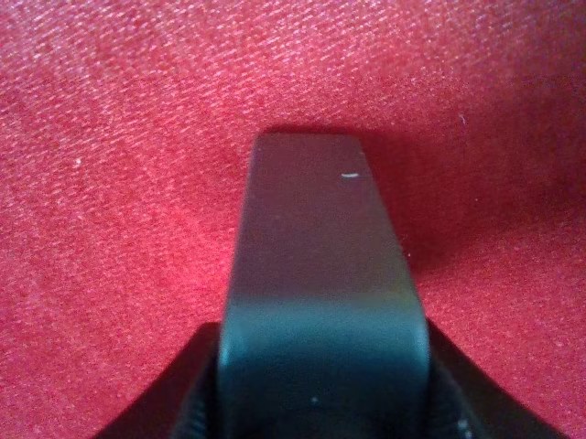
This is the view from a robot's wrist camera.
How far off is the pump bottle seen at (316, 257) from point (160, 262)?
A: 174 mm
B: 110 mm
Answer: B
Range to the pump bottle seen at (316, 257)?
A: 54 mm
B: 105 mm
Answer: B
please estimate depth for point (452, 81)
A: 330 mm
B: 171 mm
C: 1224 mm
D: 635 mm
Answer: B
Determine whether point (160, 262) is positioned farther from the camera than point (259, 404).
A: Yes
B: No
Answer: A
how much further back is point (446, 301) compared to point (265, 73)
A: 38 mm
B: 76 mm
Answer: A
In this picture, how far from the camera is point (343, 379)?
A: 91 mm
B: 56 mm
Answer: A
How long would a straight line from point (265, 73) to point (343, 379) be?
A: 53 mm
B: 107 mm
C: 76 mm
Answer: B
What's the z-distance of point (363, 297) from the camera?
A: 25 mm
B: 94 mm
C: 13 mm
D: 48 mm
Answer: B
